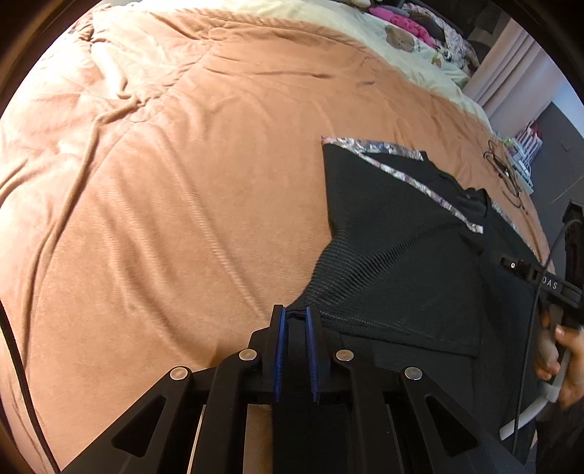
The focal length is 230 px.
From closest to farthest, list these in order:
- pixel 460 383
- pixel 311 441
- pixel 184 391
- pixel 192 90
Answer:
pixel 184 391
pixel 311 441
pixel 460 383
pixel 192 90

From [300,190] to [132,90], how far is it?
316 mm

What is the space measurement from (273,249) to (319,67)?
0.42 metres

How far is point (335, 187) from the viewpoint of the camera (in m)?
0.20

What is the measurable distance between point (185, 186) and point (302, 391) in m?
0.18

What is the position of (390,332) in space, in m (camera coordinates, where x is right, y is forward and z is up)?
(0.073, 0.150, -0.061)

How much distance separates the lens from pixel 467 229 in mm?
240

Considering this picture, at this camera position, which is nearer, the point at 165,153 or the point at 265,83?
the point at 165,153

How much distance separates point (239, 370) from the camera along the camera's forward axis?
0.228 ft

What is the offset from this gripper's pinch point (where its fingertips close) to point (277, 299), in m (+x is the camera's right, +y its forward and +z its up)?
(-0.010, 0.020, 0.002)

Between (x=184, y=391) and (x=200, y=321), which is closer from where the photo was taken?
(x=184, y=391)

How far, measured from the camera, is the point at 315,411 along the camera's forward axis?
114mm

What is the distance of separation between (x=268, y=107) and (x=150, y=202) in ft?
0.63

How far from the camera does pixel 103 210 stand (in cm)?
13.9

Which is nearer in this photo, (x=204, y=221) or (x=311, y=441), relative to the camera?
(x=311, y=441)

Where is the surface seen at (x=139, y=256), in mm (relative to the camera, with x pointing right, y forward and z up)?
(-110, 135, -4)

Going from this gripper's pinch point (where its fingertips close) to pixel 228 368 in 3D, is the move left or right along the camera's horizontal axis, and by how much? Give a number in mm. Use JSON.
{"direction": "left", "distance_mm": 23}

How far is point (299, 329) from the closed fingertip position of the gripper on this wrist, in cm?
1.7

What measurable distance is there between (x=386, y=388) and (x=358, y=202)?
0.17 m

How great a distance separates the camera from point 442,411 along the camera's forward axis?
0.149 ft

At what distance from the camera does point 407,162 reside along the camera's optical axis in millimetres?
258

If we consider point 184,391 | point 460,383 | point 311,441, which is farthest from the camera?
point 460,383

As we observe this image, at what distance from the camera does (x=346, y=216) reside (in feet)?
0.61

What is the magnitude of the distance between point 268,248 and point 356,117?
261mm

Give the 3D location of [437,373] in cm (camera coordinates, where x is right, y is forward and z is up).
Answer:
(12.5, 14.3, -10.6)

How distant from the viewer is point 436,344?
0.15m

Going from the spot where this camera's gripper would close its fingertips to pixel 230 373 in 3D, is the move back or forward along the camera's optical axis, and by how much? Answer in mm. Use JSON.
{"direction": "back", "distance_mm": 63}
